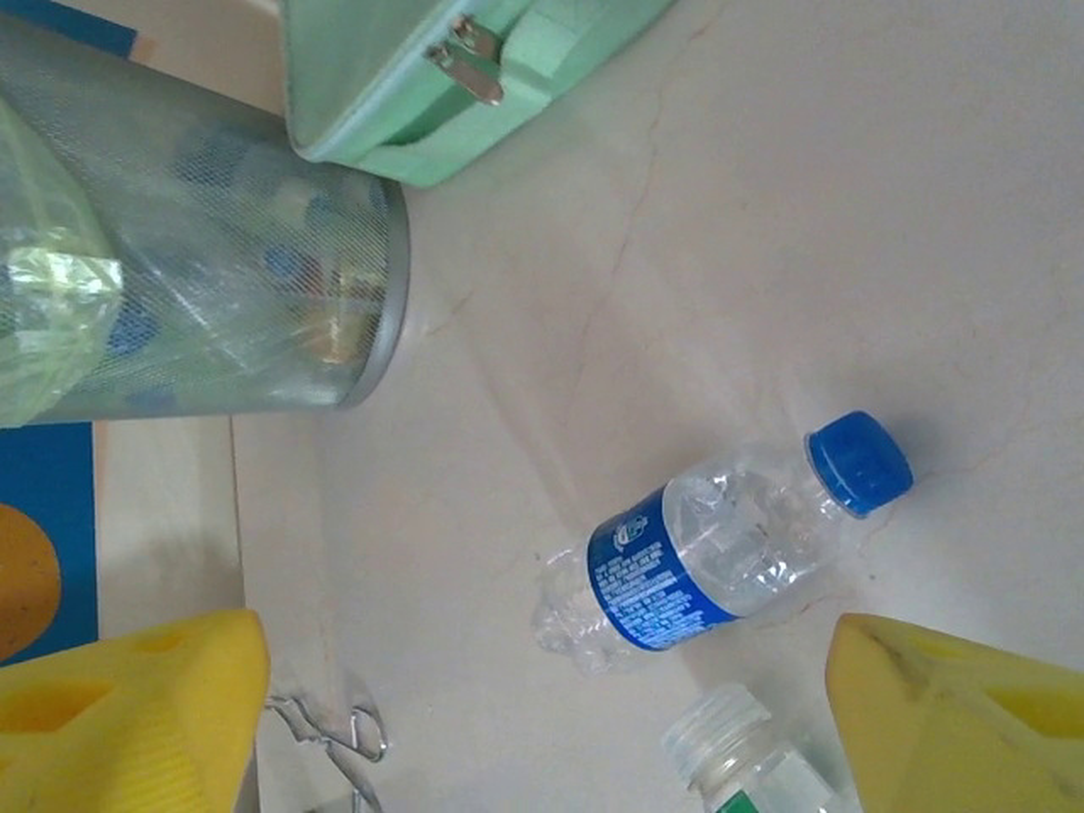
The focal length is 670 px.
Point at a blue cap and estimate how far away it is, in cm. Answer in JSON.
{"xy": [859, 464], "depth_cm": 20.4}
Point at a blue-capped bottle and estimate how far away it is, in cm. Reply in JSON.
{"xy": [751, 520], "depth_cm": 21.7}
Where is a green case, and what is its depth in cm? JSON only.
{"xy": [403, 88], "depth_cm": 32.6}
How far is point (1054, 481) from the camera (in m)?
0.194
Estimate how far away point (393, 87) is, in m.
0.323
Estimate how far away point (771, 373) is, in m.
0.263
